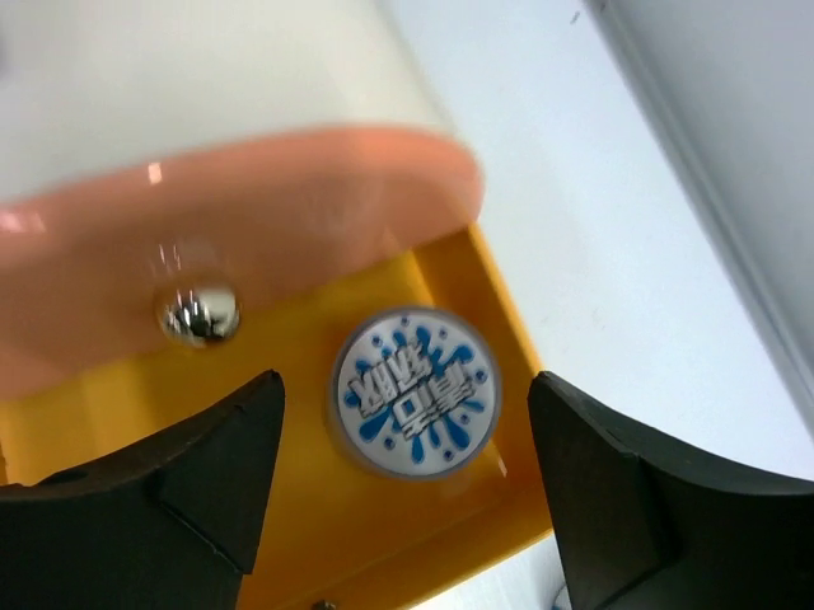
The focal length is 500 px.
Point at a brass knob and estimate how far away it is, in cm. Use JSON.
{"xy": [197, 314], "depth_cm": 12.8}
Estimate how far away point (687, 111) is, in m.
0.491
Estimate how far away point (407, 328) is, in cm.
18.6
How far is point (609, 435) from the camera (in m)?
0.095
